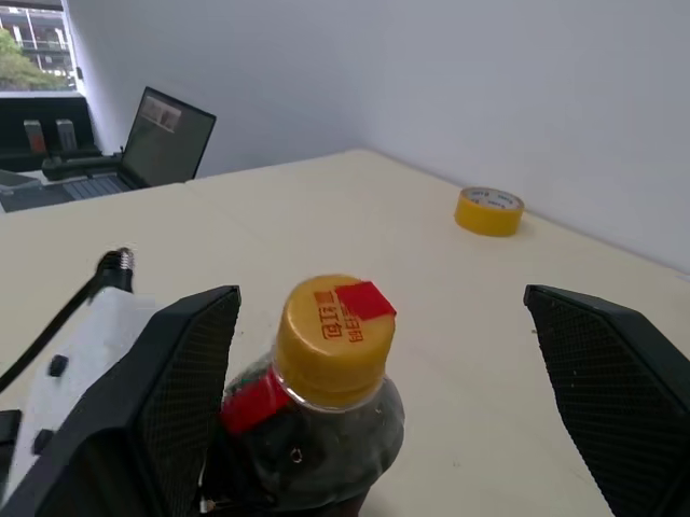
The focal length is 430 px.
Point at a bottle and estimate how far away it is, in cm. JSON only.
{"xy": [309, 433], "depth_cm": 10.5}
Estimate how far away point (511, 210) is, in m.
0.546
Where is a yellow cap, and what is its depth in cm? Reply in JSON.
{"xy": [331, 354], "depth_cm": 9.2}
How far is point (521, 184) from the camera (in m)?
0.629
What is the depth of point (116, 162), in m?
0.959
